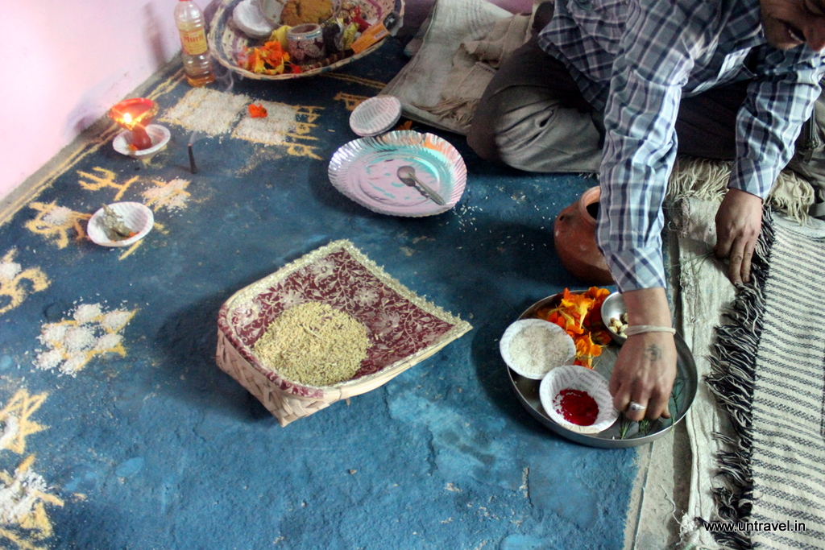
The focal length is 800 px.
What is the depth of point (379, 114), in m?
1.626
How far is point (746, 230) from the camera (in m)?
1.266
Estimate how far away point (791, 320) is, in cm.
127.1
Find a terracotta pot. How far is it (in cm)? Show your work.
Location: (581, 241)
Edge pixels: (574, 202), (590, 283)
Apparent span = sqrt((590 - 574)^2 + (283 - 202)^2) = 83 px
Physical span: about 13.6 cm
Distance from the camera = focal length * physical span / apparent span = 800 * 13.6 / 83 = 131.1 cm
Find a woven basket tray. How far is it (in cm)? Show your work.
Location: (348, 295)
Edge pixels: (219, 345), (470, 324)
Apparent span = sqrt((470 - 219)^2 + (345 - 324)^2) = 252 px
Physical span: about 39.2 cm
Distance from the camera = focal length * physical span / apparent span = 800 * 39.2 / 252 = 124.4 cm
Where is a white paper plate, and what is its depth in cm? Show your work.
Location: (383, 165)
Edge pixels: (329, 170), (466, 175)
Apparent span = sqrt((466 - 329)^2 + (175 - 170)^2) = 137 px
Physical span: about 25.4 cm
Distance from the camera = focal length * physical span / apparent span = 800 * 25.4 / 137 = 148.3 cm
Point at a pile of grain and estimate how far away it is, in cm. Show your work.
Location: (313, 345)
Edge pixels: (252, 346), (369, 345)
Apparent span = sqrt((369 - 252)^2 + (346 - 345)^2) = 117 px
Physical span: about 17.8 cm
Distance from the camera = focal length * physical span / apparent span = 800 * 17.8 / 117 = 121.7 cm
